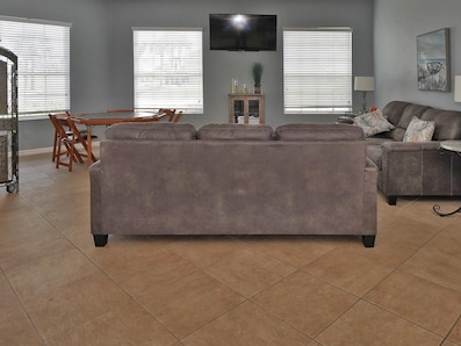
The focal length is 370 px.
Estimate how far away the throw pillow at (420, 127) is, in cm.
407.0
